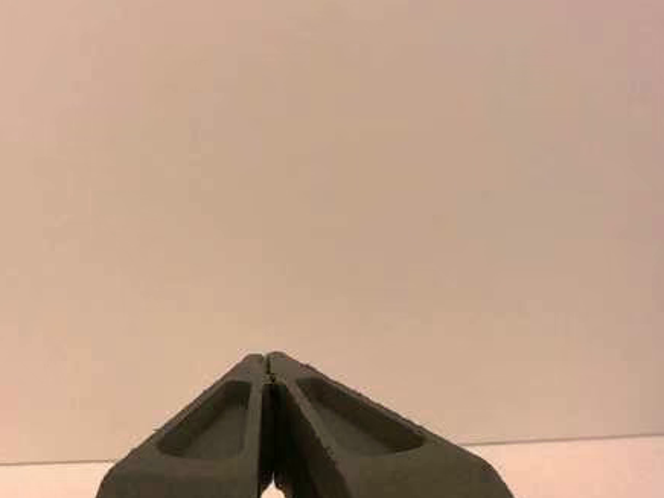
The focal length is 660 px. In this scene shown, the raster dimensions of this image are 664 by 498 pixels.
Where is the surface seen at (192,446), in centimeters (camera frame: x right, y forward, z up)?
(-2.0, 9.0, -2.8)

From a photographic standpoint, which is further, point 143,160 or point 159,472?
point 143,160

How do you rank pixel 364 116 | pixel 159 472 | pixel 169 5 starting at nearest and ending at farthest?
1. pixel 159 472
2. pixel 169 5
3. pixel 364 116

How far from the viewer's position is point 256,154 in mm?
560

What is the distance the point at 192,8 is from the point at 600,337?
506mm

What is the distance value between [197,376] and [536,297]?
0.336 m

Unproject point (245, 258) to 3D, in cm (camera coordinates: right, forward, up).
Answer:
(-7.9, 59.1, -0.8)

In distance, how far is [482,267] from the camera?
2.125ft

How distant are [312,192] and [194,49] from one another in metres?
0.157

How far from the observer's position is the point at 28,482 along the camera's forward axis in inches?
23.64

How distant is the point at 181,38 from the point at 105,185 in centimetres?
13.7

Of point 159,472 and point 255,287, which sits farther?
point 255,287

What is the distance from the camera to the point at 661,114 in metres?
0.632

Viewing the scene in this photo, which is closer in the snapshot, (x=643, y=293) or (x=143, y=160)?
(x=143, y=160)

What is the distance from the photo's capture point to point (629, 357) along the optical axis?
0.727m

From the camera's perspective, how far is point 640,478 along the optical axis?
2.290 feet

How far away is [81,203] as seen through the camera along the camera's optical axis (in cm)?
54.5

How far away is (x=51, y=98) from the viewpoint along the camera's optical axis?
512mm

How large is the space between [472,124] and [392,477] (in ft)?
1.763

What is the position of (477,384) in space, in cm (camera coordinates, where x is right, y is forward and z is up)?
(14.3, 69.8, -13.8)

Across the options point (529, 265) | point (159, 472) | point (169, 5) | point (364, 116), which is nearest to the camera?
point (159, 472)

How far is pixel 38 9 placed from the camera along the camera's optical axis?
490 mm

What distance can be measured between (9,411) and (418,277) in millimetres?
413
